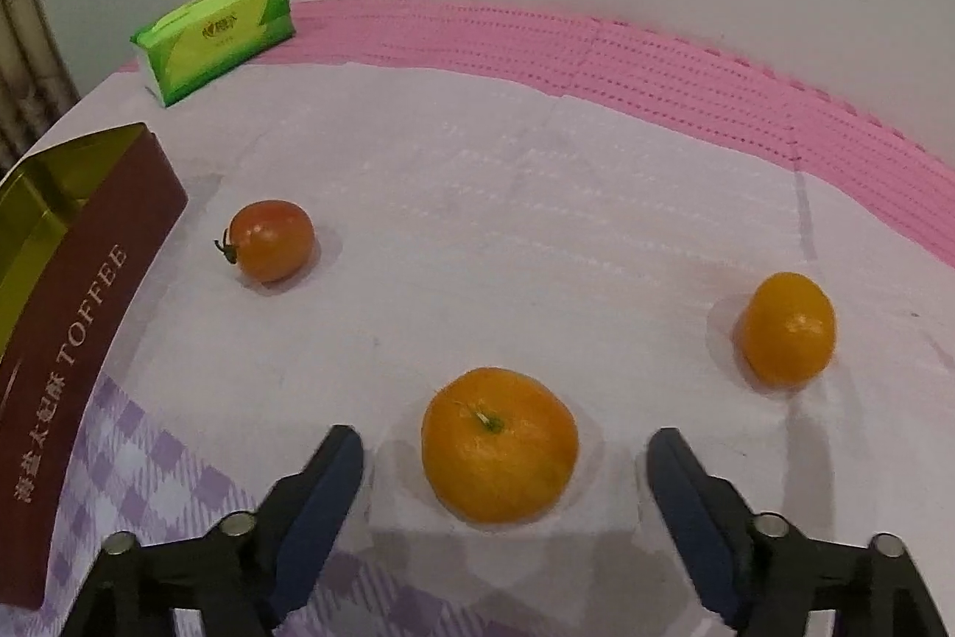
Query: Looking at the gripper camera image, is the orange at (499, 442) wider than 0.6 in?
[a] Yes [b] No
Result: [a] Yes
Query: Going by the photo, to move the green tissue pack at (213, 33) to where the orange at (499, 442) is, would you go right or left?
[a] left [b] right
Result: [b] right
Query: Would carrying the orange at (499, 442) to the green tissue pack at (213, 33) move it farther from the camera or closer to the camera?
[a] closer [b] farther
Result: [b] farther
Query: If someone slid the green tissue pack at (213, 33) over to the orange at (499, 442), would it travel up or down in the frame?
[a] up [b] down
Result: [b] down
